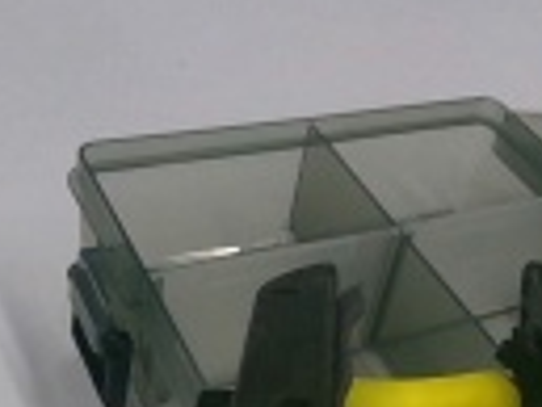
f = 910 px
Prompt: Work out how far the point at (254, 94) is from the camera's viewpoint.
Response: 34.4 cm

Prompt: What is the distance between the camera and the point at (23, 203)?
Response: 27.5 cm

Prompt: dist the point at (359, 77) to the point at (430, 300)?
Response: 16.9 cm

Prompt: Roughly how far is the point at (140, 6) from the point at (191, 207) in the actual scene?
Response: 16.1 cm

Prompt: Please tell me the depth of the point at (102, 69) as seen from the camera.
Response: 34.2 cm

Prompt: Camera-to-point at (359, 77) range?
Response: 36.6 cm

Prompt: What distance separates the point at (191, 207) from the camera?
Response: 24.7 cm

